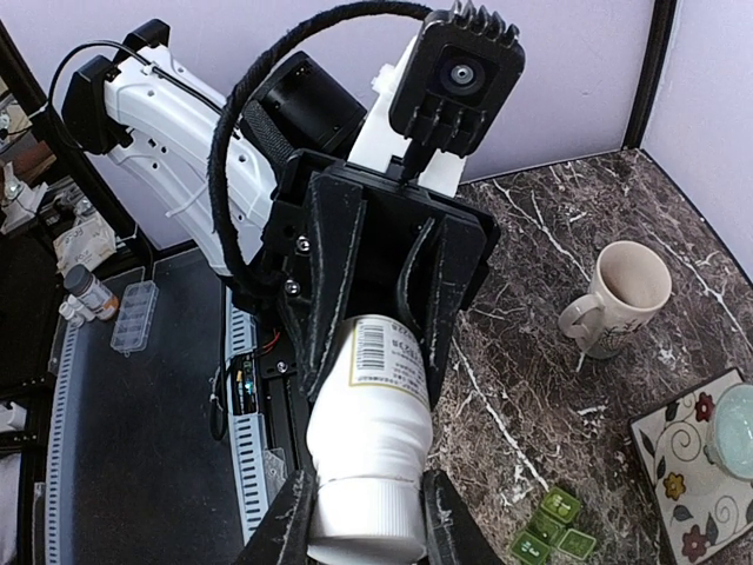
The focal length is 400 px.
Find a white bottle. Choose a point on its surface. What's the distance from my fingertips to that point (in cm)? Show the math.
Where the fingertips would meet: pixel (367, 488), depth ≈ 9.4 cm
White bottle: pixel (370, 426), depth ≈ 8.9 cm
Forward = object depth - fingertip depth = 8.9 - 9.4 = -0.5 cm
Right of the fingertips ≈ 0.1 cm
Down from the fingertips ≈ -1.9 cm
Total distance = √(forward² + right² + down²) = √((-0.5)² + 0.1² + (-1.9)²) = 2.0 cm
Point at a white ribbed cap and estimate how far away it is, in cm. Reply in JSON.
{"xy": [367, 520], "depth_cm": 7.2}
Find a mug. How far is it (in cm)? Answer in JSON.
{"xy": [631, 283], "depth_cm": 40.2}
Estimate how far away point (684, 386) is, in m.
0.406
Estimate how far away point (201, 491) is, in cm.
43.8
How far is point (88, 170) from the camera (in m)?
0.515
